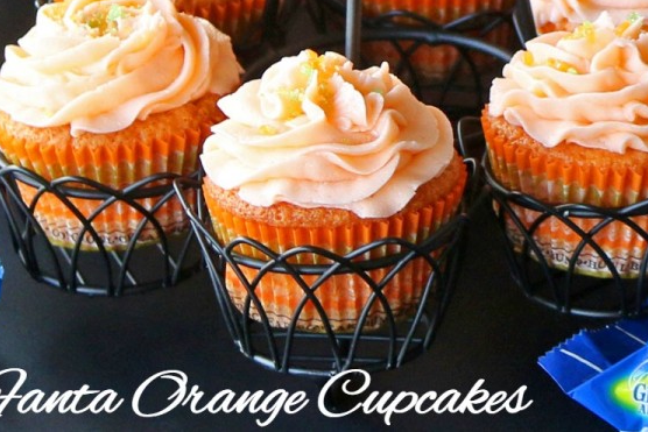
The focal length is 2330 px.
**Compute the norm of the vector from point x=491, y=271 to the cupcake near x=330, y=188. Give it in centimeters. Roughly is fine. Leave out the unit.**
10

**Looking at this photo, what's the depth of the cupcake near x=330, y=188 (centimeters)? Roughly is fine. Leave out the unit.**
60

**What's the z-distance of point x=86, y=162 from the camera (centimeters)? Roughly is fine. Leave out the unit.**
65

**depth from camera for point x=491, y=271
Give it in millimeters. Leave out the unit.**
685

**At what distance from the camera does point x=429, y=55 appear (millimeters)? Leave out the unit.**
763

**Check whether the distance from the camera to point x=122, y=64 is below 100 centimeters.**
Yes

